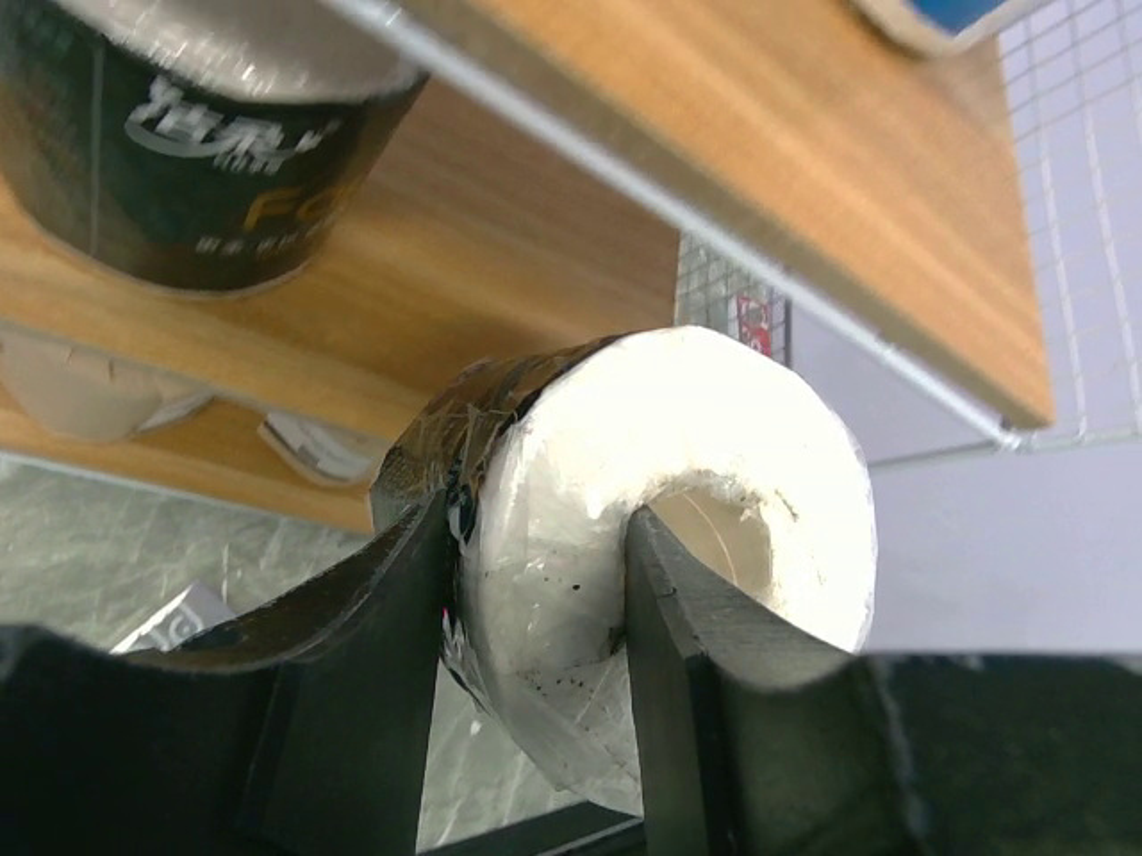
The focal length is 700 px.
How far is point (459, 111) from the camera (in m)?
0.299
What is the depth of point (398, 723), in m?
0.092
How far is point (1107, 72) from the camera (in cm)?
62.9
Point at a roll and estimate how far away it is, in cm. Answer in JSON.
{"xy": [668, 418], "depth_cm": 14.2}
